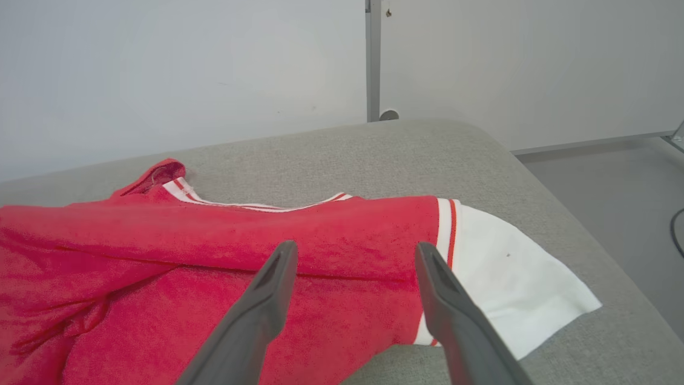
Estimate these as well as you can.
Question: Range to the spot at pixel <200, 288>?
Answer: Approx. 0.226 m

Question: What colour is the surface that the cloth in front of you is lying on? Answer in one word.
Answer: Grey

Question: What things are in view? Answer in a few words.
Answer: Red and white cloth, grey surface, pale panels, gripper fingers, part of a dark cable

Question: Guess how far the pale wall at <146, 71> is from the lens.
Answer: Approx. 0.486 m

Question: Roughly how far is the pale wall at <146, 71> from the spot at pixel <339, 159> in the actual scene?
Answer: Approx. 0.348 m

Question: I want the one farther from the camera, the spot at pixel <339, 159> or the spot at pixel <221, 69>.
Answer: The spot at pixel <221, 69>

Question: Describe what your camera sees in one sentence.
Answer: A red garment or cloth with white trim and a white section lies folded on a grey surface in front of pale panels, with my two dark gripper fingers reaching in from the bottom.

